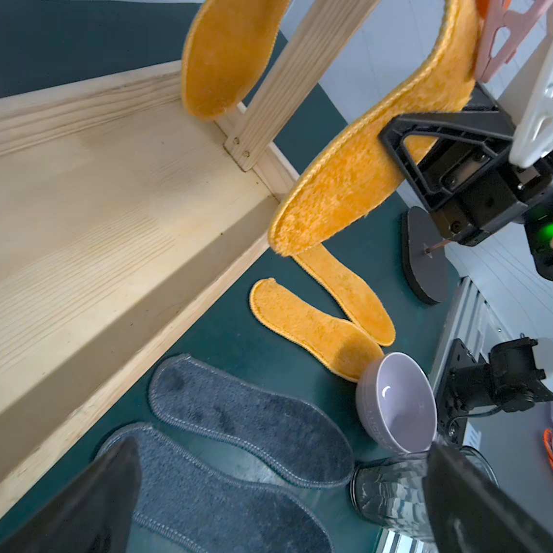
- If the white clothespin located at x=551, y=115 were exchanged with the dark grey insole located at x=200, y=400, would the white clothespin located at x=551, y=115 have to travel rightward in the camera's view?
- No.
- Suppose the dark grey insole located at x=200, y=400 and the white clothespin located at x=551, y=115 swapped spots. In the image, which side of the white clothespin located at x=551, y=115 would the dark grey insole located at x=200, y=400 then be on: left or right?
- Right.
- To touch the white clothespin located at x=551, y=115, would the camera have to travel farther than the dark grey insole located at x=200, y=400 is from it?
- No.
